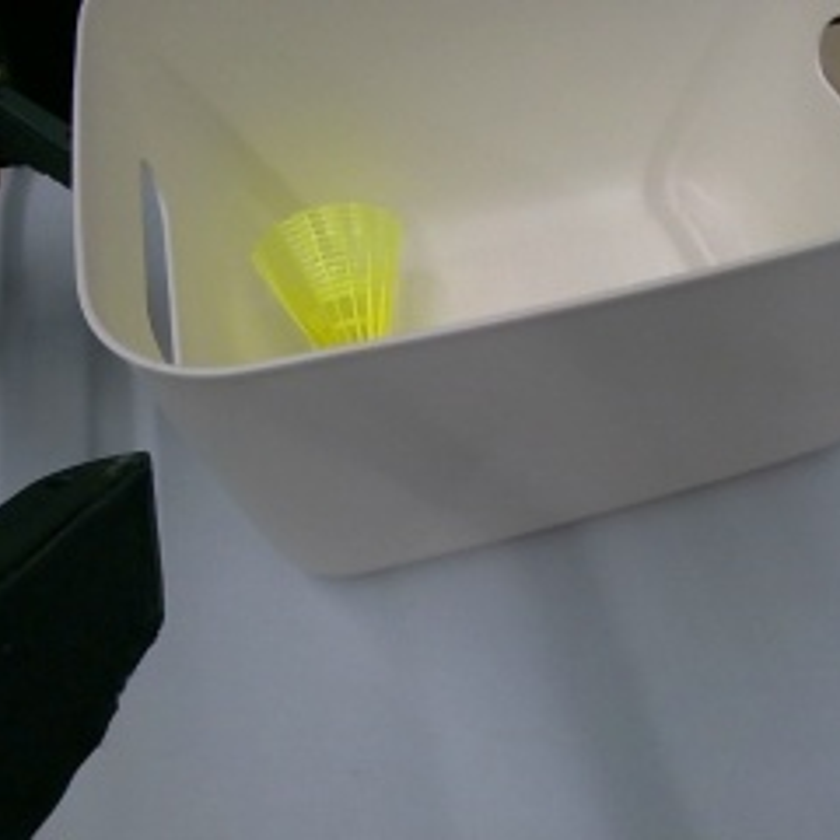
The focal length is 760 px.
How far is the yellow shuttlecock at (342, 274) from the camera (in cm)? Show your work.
Actual size ≈ 5.4 cm
Opposite edges: (264, 274), (397, 274)
Apparent size = 397 − 264 = 133 px
Distance from the camera = focal length × actual size / apparent size = 760 × 5.4 / 133 = 30.9 cm
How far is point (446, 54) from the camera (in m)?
0.306
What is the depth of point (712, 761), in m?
0.248
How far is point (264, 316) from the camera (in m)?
0.312
